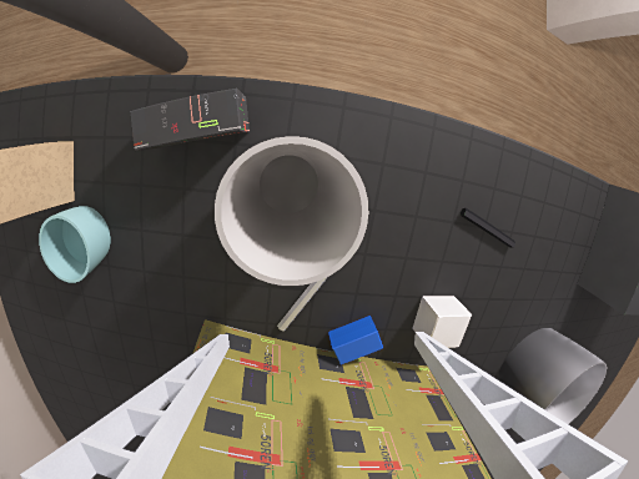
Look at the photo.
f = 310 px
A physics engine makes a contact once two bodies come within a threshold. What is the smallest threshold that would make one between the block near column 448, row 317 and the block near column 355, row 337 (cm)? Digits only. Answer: 3.6
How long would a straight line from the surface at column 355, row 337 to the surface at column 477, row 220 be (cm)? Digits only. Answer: 14.2
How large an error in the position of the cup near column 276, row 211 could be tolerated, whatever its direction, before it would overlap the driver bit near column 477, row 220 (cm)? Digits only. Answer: 11.7
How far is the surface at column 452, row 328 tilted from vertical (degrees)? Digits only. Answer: 90
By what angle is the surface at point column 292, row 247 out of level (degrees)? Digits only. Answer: 83
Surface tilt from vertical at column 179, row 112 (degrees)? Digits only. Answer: 90
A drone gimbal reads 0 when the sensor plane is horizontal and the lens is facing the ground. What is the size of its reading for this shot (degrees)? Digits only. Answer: 20
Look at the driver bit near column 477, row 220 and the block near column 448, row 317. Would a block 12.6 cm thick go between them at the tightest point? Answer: no
